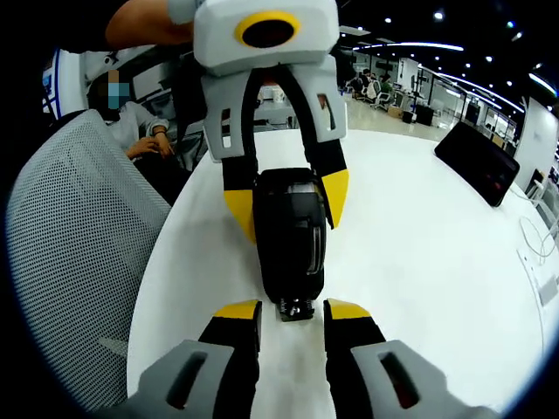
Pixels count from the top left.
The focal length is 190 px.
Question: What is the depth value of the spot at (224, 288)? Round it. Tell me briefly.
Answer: About 15 cm from the camera.

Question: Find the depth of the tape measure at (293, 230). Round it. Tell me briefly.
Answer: It's about 10 cm away.

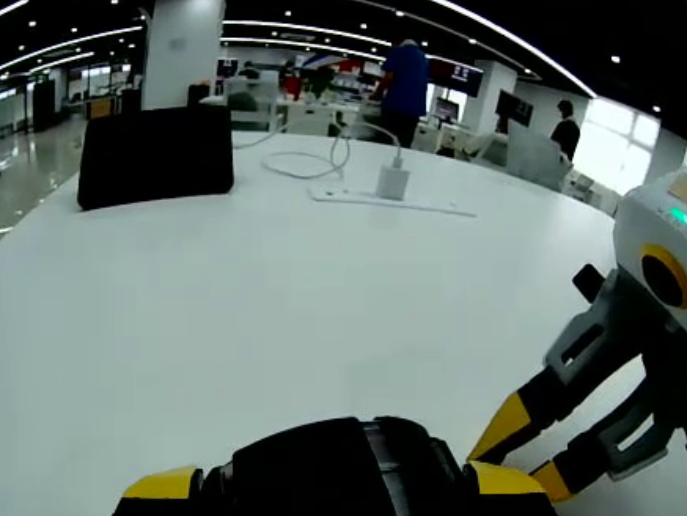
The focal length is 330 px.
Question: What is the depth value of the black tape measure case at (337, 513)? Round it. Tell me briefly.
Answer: About 6 cm from the camera.

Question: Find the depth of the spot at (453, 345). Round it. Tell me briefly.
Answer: It's about 24 cm away.

